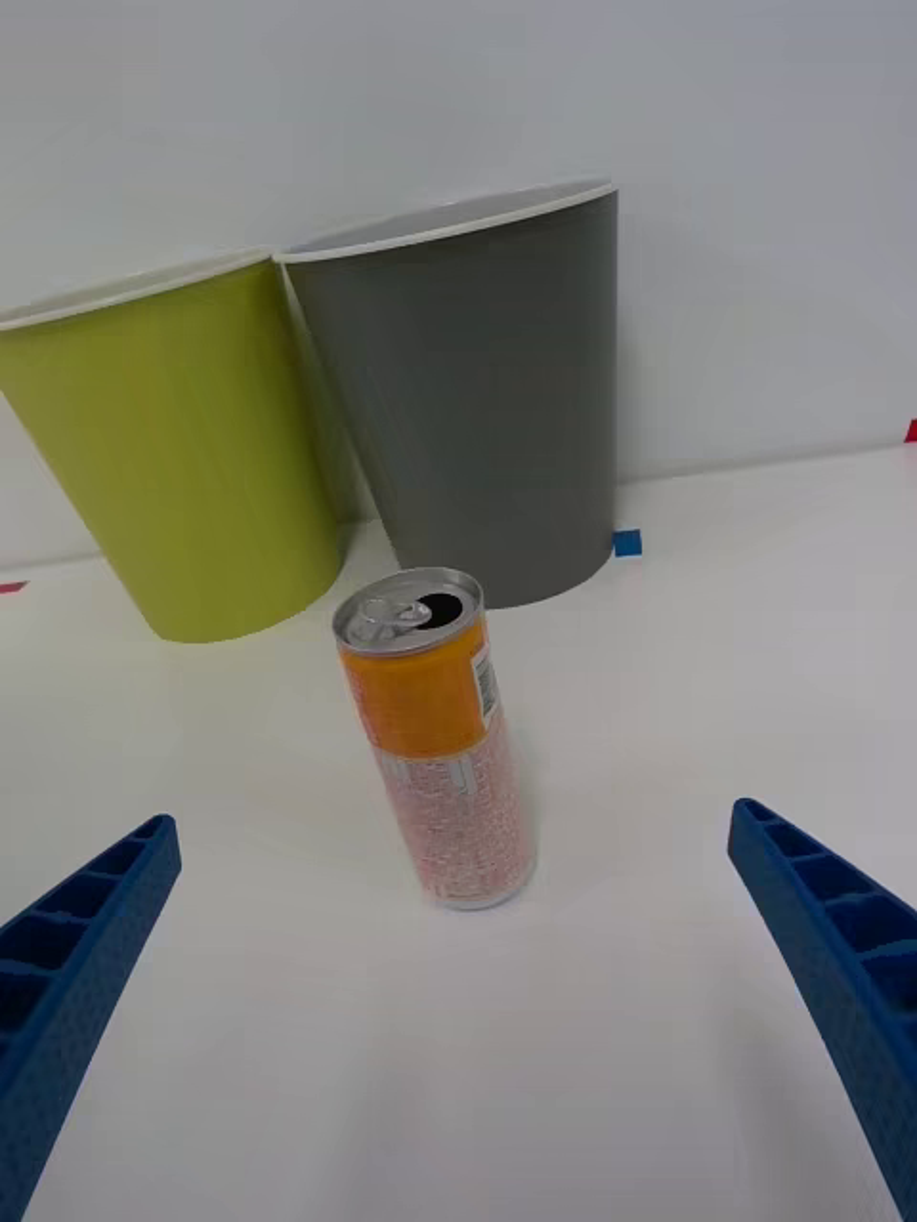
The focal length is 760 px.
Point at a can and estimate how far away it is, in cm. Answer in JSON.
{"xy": [436, 734], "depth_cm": 25.1}
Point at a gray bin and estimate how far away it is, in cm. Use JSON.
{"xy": [499, 392], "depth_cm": 41.1}
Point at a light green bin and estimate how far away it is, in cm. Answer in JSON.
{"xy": [180, 451], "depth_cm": 45.2}
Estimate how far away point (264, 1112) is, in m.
0.25
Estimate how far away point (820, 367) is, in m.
0.56
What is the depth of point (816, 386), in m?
0.57
